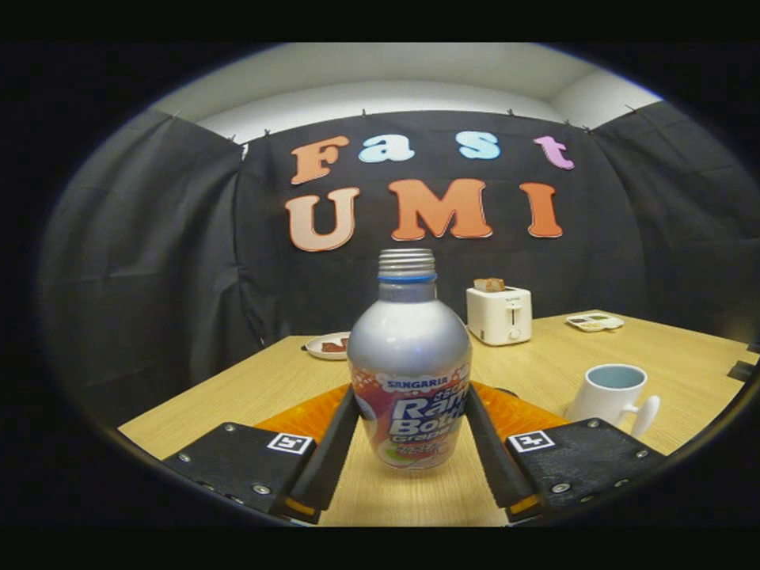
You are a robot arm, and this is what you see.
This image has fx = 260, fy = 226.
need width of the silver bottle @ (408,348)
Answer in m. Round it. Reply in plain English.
Roughly 0.06 m.
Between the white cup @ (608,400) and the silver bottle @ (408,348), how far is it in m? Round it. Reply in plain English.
About 0.24 m, straight-line.
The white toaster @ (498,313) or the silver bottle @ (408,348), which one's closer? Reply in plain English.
the silver bottle
